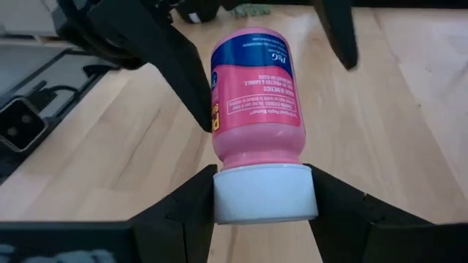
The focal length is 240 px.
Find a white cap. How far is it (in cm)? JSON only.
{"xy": [264, 192], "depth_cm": 7.3}
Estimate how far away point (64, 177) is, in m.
0.228
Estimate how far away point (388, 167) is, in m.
0.221
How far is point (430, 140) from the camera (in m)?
0.240
